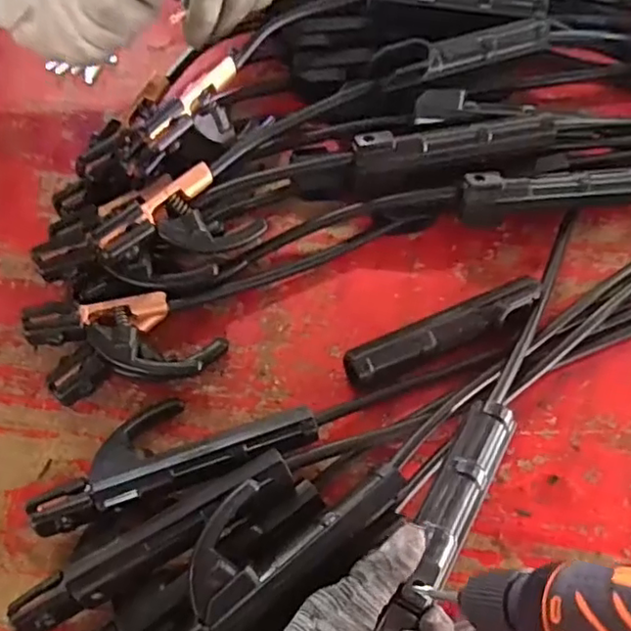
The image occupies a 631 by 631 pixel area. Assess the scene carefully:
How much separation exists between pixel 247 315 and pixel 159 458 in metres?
0.138

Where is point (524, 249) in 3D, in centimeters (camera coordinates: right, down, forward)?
(16.6, -4.4, 53.3)

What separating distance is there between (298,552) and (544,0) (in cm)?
49.8

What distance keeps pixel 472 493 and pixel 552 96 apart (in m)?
0.388

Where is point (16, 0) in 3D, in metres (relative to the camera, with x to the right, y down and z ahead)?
(-0.210, -0.210, 0.453)

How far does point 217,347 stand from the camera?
1.496ft

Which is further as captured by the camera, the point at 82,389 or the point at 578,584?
the point at 82,389

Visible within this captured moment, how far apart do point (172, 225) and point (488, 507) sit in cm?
30.2

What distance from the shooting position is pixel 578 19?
617 mm

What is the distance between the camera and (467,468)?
383 millimetres

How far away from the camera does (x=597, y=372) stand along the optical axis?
1.604 feet

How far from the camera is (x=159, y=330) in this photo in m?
0.461

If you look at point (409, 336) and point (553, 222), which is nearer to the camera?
point (409, 336)

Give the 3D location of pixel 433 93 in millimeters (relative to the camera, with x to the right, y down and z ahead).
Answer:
(85, -158, 517)

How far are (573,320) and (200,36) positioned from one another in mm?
358

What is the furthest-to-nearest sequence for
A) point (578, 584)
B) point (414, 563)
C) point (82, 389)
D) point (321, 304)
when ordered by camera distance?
point (321, 304) > point (82, 389) > point (414, 563) > point (578, 584)

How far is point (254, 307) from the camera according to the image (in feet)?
1.584

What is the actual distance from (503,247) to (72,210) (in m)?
0.342

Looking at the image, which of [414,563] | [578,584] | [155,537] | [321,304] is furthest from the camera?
[321,304]

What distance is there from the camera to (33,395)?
0.433m

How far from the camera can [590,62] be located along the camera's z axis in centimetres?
62.0

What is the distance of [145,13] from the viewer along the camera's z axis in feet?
1.590

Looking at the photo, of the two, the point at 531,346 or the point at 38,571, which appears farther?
the point at 531,346
